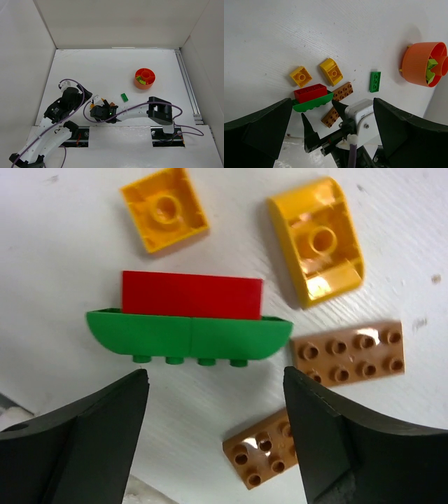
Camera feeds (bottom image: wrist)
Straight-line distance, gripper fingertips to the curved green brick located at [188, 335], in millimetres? Approx. 32 millimetres
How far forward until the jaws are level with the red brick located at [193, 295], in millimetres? Approx. 14 millimetres
